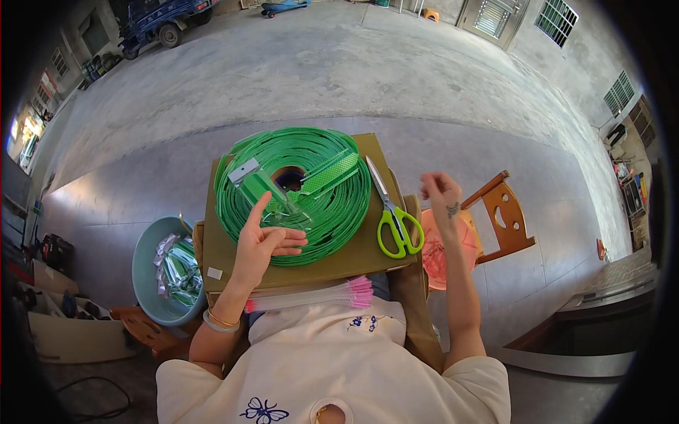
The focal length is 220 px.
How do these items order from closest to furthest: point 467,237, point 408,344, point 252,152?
point 408,344 → point 252,152 → point 467,237

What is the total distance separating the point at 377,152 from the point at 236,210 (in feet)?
1.16

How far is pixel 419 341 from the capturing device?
0.33 m

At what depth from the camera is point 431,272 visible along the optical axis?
2.045ft

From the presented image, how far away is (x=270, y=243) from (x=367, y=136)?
390 mm

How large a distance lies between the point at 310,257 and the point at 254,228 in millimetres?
119

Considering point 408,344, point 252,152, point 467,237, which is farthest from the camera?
point 467,237

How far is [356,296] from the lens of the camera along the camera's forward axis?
0.38 meters

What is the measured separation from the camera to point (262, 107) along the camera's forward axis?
1.25 metres

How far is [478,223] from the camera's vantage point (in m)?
1.03

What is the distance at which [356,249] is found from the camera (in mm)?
421

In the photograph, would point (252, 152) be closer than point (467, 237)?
Yes

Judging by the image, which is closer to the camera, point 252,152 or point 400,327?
point 400,327

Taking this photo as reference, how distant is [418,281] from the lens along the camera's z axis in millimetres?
443

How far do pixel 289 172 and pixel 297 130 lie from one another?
122mm

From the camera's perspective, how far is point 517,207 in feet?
1.53

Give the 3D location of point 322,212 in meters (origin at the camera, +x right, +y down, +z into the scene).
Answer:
(-0.021, -0.002, 0.401)

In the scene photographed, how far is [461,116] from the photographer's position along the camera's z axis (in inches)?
50.96

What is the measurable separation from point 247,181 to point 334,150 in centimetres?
19.5

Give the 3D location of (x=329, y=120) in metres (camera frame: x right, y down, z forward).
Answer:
(-0.024, -0.546, 1.192)

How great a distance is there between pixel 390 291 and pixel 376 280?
0.05 metres

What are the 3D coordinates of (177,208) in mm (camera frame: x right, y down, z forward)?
(-917, -28, 1036)
